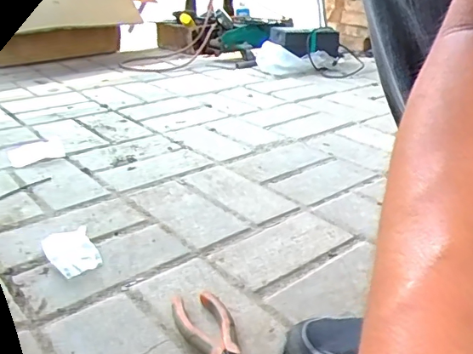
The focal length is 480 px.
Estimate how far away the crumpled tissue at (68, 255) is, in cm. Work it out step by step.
Edge pixels: (49, 262), (94, 244)
True size: about 5.8 cm
Apparent size = sqrt((94 - 49)^2 + (262 - 244)^2) = 48 px
Depth = focal length * true size / apparent size = 480 * 5.8 / 48 = 58.0 cm
